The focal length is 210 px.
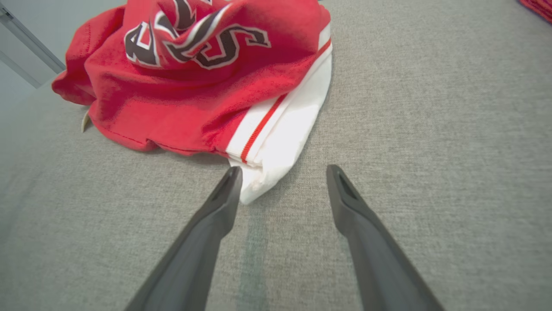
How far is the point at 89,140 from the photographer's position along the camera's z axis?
0.22 m

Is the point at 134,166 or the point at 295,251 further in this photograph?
the point at 134,166

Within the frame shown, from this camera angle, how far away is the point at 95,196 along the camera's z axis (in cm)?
16.5

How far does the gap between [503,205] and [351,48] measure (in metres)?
0.15

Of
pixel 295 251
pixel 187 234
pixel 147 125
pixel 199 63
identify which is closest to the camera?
pixel 187 234

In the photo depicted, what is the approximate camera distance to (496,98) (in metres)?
0.12

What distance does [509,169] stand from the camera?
10.1 centimetres

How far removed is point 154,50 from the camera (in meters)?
0.13

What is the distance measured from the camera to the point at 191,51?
0.12 meters

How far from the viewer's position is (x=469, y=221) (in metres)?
0.10

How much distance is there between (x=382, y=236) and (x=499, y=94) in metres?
0.13

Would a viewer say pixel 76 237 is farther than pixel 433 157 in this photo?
Yes

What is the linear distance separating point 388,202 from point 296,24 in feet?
0.35

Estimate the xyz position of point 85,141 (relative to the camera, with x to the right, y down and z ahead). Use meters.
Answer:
(-0.200, -0.014, 0.216)

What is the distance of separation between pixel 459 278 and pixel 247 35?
156 mm

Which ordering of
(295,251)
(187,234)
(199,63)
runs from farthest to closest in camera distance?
1. (199,63)
2. (295,251)
3. (187,234)

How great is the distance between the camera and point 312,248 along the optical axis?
106 mm

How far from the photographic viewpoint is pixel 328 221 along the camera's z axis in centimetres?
11.1

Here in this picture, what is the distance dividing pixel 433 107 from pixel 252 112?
0.372 feet

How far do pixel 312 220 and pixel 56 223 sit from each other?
0.655 ft

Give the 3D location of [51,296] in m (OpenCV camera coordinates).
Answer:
(-0.145, 0.092, 0.127)

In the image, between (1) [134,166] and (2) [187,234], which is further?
(1) [134,166]

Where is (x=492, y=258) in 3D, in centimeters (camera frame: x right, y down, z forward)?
(9.4, 4.4, 8.6)
